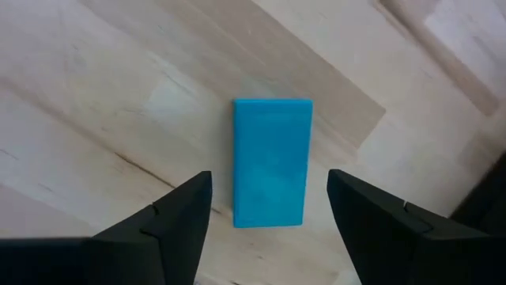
(1) the teal rectangular block, width
Solution: 36 millimeters.
